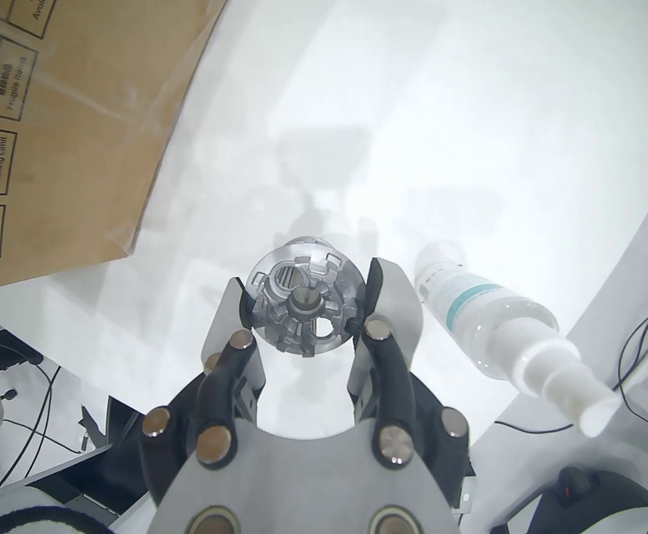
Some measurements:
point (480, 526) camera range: 1.021 m.
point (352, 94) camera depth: 0.172 m.
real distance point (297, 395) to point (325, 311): 0.162 m.
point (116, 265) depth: 0.232 m.
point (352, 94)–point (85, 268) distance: 0.298 m.
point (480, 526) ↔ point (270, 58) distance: 1.788 m.
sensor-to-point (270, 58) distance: 0.172 m.
